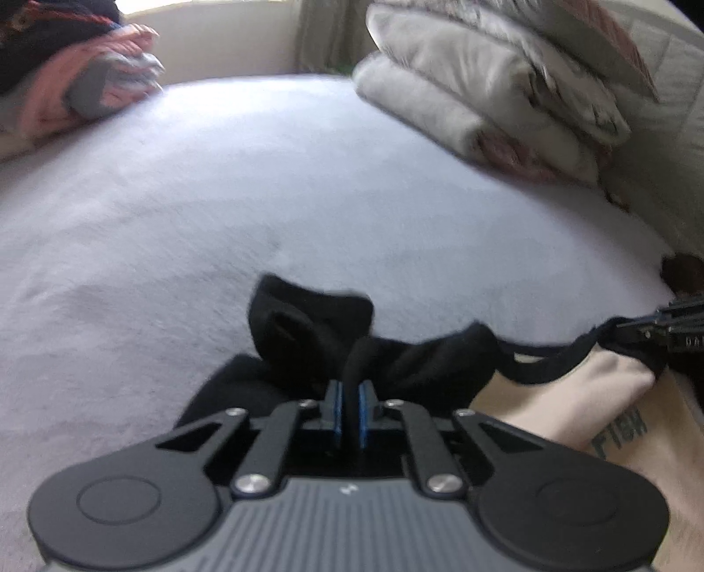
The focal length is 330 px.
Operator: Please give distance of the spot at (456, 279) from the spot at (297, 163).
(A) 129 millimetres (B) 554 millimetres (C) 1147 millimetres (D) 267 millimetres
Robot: (D) 267 millimetres
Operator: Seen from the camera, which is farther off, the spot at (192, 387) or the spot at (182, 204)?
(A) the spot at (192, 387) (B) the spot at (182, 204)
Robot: (B) the spot at (182, 204)
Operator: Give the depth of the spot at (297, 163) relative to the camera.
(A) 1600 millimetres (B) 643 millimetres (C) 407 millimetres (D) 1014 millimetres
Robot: (C) 407 millimetres
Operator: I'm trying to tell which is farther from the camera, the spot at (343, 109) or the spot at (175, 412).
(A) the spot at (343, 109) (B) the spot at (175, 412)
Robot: (A) the spot at (343, 109)
